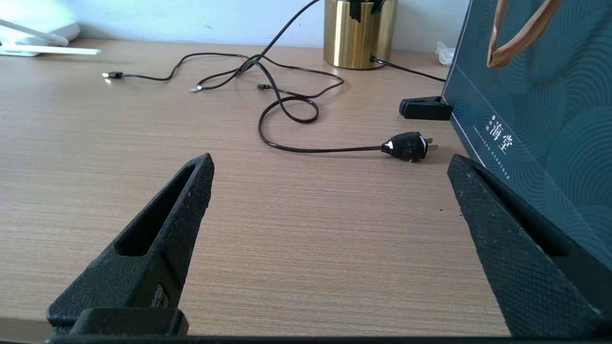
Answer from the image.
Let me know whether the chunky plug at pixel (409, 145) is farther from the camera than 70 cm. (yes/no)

No.

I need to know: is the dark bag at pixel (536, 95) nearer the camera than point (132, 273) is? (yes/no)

No.

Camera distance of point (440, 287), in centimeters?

20.2 cm.

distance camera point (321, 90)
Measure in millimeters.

443 mm.

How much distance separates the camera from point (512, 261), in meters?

0.083 m.

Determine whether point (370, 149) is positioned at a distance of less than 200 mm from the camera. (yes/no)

No.

